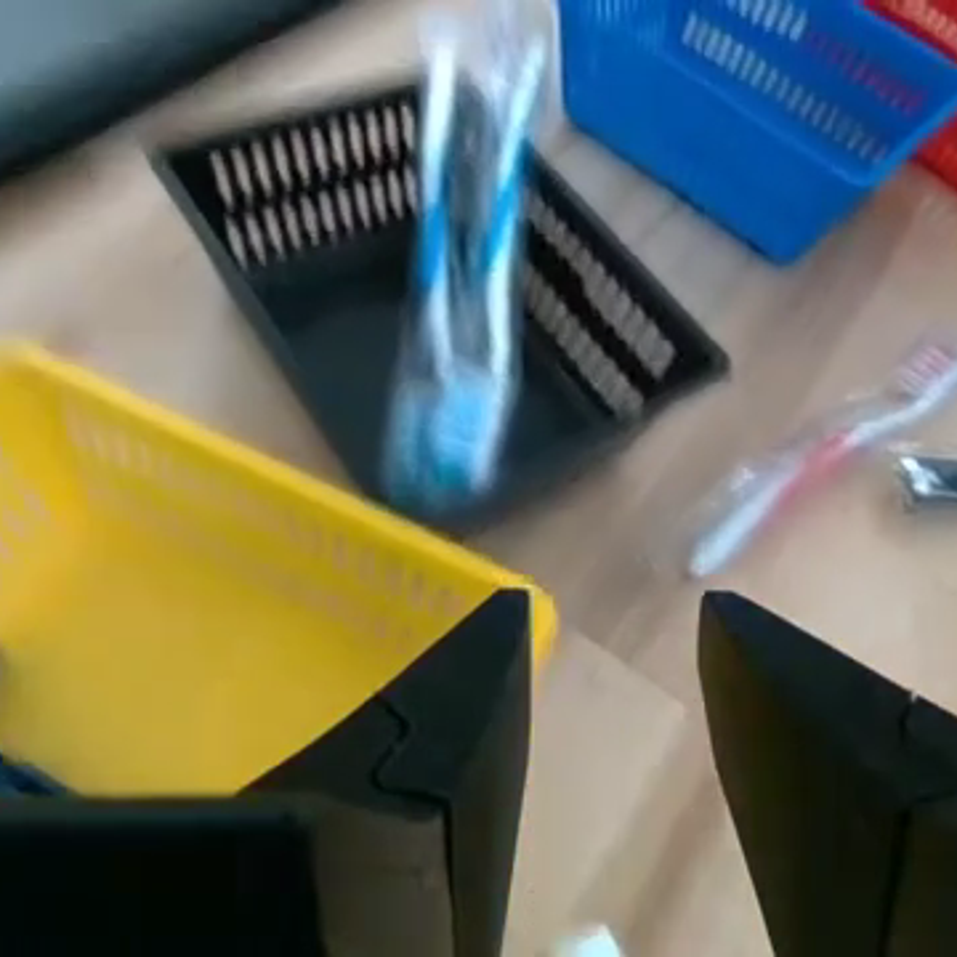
down or up in the image to keep the gripper away from the wrapped toothbrush at pixel (x=469, y=243)?
a: down b: up
a: down
camera frame: the location of the black basket at pixel (x=328, y=357) relative to the wrapped toothbrush at pixel (x=469, y=243), as left/right, up/down, forward/back distances?
a: 50 mm right, 32 mm down, 23 mm forward b: 50 mm left, 32 mm up, 23 mm forward c: 50 mm left, 32 mm down, 23 mm forward d: 50 mm right, 32 mm up, 23 mm forward
c: 50 mm left, 32 mm down, 23 mm forward
In the image, to move the wrapped toothbrush at pixel (x=469, y=243) to the yellow basket at pixel (x=6, y=586), is the direction down or up?
a: down b: up
a: down
Where is the yellow basket at pixel (x=6, y=586) relative to the black basket at pixel (x=328, y=357) in the image, left or right?
a: left b: right
a: left
would the gripper's fingertips end up short of the yellow basket at pixel (x=6, y=586) after going 60 mm forward?
a: No b: Yes
b: Yes
